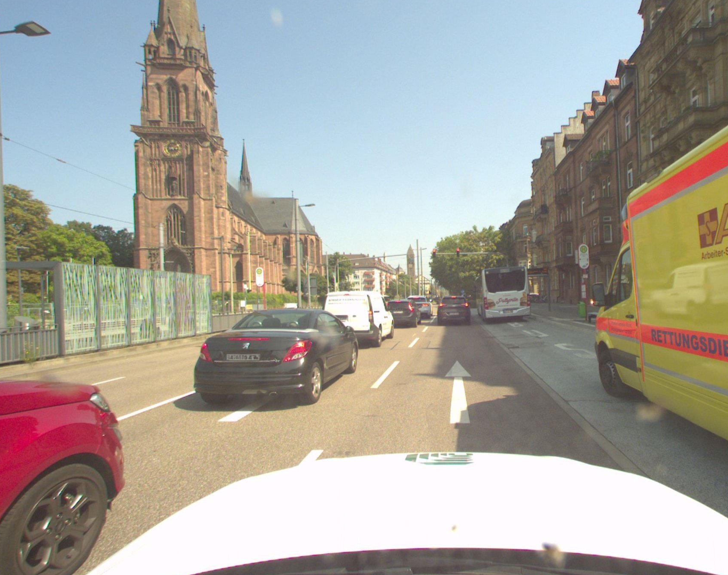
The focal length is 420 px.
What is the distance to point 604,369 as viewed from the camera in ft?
18.6

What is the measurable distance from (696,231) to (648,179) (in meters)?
0.92

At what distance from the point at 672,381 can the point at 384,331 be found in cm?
1093

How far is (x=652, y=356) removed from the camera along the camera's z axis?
3871mm

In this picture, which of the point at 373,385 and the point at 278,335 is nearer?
the point at 278,335

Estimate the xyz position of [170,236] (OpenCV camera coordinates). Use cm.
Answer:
(-3371, -890, 8211)

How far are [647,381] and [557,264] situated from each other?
43.5m

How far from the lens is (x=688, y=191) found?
10.2ft

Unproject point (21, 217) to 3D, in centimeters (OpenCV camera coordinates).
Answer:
(-4542, -924, 6554)

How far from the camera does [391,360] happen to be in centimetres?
1032

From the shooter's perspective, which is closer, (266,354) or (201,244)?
(266,354)

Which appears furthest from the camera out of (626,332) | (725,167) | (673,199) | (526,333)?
(526,333)

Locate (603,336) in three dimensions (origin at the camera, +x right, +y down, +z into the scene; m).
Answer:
(3.53, 0.72, 5.59)

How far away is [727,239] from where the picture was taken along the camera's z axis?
2.65 meters

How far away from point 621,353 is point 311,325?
4.45 meters

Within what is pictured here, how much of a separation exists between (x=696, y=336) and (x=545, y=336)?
11366 millimetres

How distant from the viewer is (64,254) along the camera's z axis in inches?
2619

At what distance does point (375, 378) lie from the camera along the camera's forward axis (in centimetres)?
811

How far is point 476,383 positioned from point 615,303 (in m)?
2.91

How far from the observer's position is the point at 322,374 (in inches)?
265

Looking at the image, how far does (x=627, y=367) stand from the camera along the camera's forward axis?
475cm

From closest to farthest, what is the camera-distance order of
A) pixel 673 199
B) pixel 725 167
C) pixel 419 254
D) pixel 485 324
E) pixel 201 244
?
1. pixel 725 167
2. pixel 673 199
3. pixel 485 324
4. pixel 419 254
5. pixel 201 244

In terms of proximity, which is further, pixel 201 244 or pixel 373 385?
pixel 201 244
